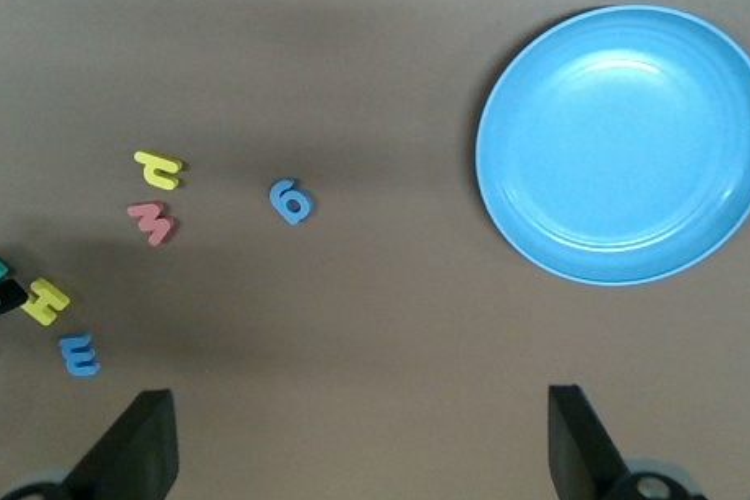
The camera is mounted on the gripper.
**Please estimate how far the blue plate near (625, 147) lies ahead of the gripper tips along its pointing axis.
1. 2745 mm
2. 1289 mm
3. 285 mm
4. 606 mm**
3

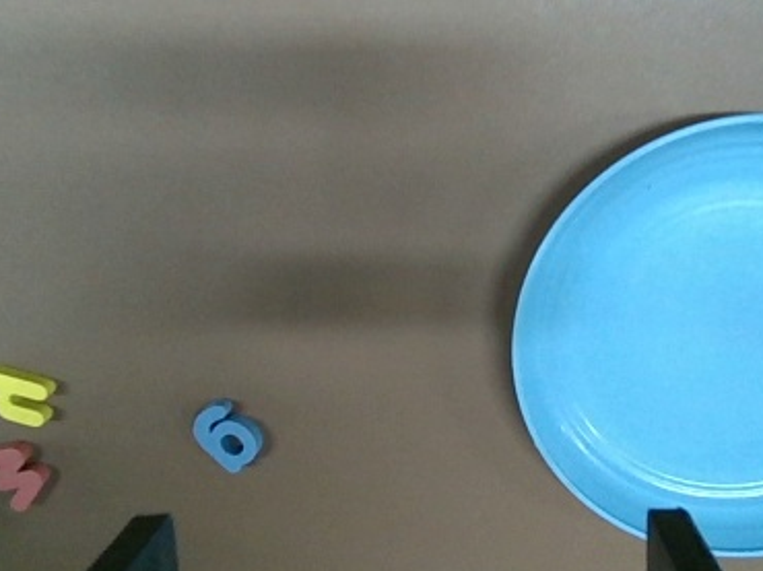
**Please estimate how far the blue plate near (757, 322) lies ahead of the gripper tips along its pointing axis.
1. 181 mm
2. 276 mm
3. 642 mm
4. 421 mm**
1

